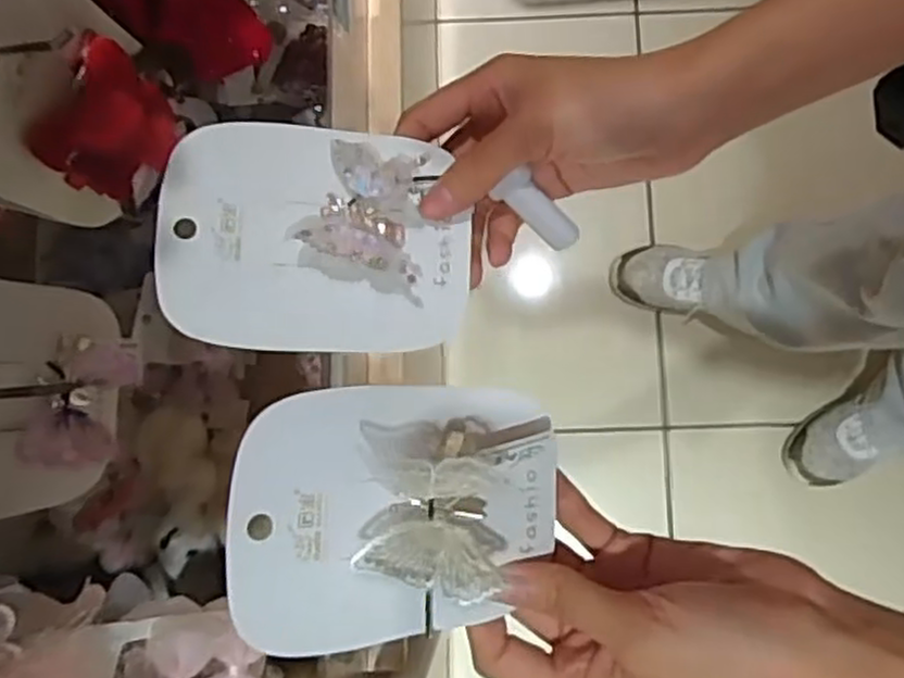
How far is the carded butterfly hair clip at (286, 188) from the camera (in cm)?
29.5
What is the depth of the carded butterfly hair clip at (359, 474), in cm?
26.1
